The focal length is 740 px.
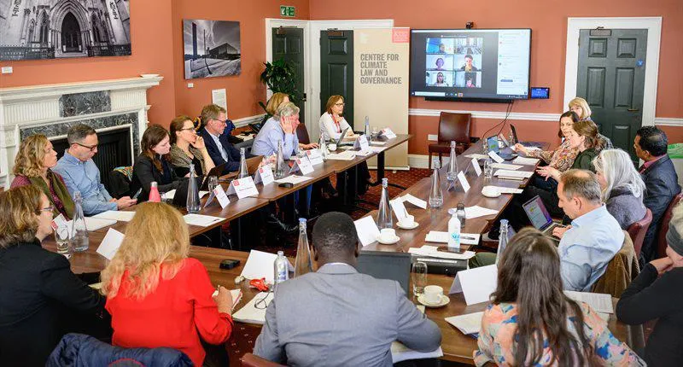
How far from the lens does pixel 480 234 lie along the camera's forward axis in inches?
173

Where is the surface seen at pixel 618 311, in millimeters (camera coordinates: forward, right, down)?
(2814, 1056, 490)

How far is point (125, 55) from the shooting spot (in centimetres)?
713

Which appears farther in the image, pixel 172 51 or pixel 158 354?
pixel 172 51

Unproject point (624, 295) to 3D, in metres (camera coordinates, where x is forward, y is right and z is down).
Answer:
(2.85, 1.09, 0.43)

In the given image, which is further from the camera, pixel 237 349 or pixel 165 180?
pixel 165 180

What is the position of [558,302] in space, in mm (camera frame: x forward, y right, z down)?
(2244, 661, 362)

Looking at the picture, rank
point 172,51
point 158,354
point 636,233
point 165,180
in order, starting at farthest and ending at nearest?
1. point 172,51
2. point 165,180
3. point 636,233
4. point 158,354

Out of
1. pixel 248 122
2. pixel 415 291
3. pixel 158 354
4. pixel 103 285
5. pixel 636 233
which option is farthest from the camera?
pixel 248 122

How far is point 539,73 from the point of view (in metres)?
9.67

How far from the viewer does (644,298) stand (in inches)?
104

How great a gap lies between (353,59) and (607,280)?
7388mm

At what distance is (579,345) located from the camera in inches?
88.9

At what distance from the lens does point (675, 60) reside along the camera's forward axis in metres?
8.99

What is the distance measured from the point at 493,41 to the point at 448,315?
7.18m

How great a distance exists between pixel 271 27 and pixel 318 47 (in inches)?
40.1

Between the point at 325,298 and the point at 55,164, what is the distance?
10.2 feet

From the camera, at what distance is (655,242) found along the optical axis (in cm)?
503

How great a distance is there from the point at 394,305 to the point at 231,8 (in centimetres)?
734

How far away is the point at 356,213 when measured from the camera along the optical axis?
25.9 ft

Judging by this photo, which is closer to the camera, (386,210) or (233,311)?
(233,311)

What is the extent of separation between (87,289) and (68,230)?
109 centimetres

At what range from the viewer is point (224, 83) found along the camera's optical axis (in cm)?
905
